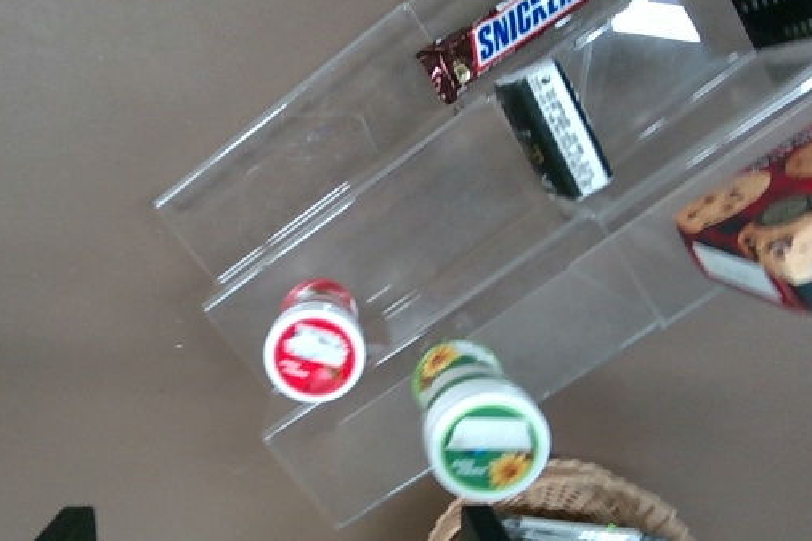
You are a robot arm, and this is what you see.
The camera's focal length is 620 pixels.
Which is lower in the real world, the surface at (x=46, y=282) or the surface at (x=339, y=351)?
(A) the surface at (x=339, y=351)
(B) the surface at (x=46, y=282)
B
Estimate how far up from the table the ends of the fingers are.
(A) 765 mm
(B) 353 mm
B
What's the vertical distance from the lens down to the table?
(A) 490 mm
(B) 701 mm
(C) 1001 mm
A
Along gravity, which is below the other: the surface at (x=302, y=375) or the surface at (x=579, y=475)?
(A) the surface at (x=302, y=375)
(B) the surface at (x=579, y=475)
B
